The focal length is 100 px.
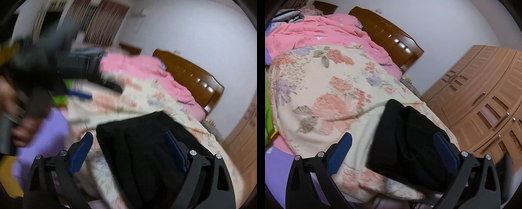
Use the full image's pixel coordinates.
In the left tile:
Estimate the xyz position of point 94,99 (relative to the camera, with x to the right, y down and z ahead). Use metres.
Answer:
(-0.111, -0.022, 0.304)

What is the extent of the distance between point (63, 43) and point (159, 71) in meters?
1.492

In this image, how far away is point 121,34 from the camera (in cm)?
340.1

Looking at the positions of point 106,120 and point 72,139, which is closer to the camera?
point 72,139

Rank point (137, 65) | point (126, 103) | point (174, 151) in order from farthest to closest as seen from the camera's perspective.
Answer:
point (137, 65) > point (126, 103) > point (174, 151)

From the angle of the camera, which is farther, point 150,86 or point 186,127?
point 150,86

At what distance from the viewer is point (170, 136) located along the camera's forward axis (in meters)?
0.097

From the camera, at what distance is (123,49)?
323.2cm

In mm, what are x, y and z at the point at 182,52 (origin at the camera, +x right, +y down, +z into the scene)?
(1129, -1145, 1671)

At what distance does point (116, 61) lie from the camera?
1.007 meters

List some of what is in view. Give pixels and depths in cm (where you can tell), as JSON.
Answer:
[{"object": "blanket", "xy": [144, 95], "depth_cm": 51.4}, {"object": "purple sheet", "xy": [46, 133]}]

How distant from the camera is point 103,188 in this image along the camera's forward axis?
128 mm

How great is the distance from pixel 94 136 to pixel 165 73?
157.6 cm

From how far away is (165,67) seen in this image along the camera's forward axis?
1787mm

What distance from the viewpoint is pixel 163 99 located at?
56.7 cm

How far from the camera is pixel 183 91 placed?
1.301 meters

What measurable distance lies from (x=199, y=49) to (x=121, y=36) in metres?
3.168

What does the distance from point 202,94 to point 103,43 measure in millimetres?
4008
